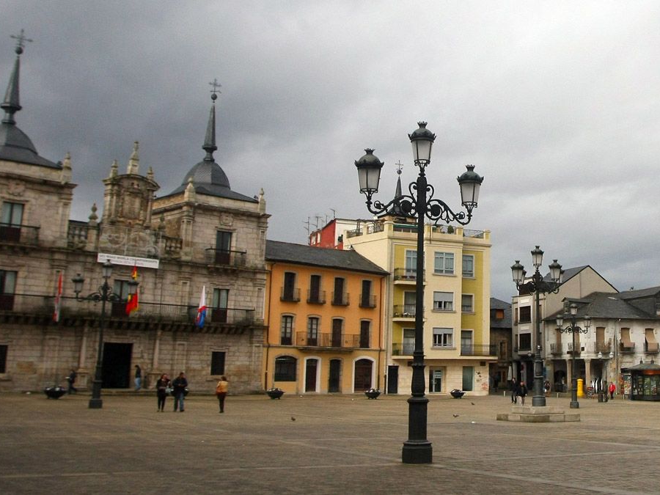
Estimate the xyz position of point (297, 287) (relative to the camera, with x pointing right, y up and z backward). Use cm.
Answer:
(-231, -280, -5296)

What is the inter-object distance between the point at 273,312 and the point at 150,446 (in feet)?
120

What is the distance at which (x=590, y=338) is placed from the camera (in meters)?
67.0

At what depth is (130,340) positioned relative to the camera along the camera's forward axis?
46.0 meters

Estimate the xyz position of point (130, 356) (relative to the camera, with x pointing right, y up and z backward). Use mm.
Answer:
(-12231, -6713, -45964)

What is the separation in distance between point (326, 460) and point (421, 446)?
172 cm

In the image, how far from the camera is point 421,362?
1347cm

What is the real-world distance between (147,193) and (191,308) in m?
7.81

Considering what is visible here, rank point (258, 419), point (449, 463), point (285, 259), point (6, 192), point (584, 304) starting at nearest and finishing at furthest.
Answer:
point (449, 463)
point (258, 419)
point (6, 192)
point (285, 259)
point (584, 304)

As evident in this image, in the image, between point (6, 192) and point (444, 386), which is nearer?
point (6, 192)

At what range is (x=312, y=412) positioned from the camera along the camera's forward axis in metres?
30.7

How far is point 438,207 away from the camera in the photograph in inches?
604

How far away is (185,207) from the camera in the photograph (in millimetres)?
48473

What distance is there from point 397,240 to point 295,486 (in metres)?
48.5

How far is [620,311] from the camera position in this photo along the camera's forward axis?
68.7 meters

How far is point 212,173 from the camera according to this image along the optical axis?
53.0 m

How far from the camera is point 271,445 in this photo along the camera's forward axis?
16199mm

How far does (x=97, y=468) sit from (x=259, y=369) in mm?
39163

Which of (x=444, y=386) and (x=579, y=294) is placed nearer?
(x=444, y=386)

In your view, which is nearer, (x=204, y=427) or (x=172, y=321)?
(x=204, y=427)

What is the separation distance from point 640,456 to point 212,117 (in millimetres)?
45829

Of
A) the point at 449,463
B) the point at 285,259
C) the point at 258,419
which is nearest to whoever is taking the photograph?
the point at 449,463

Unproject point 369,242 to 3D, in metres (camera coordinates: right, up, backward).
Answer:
(3.22, 0.41, -60.26)
